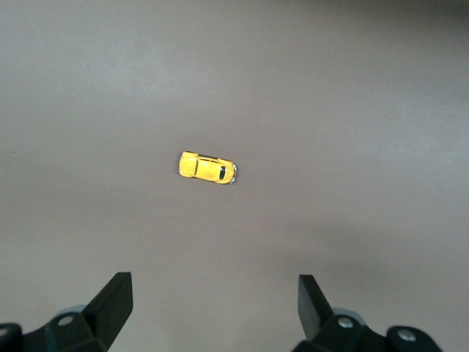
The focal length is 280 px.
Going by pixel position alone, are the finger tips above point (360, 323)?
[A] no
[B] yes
B
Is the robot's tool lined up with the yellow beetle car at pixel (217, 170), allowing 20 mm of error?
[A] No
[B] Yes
A
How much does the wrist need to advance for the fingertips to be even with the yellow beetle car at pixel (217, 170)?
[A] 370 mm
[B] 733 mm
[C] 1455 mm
A
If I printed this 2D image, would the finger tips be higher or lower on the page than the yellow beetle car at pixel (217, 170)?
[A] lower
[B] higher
A
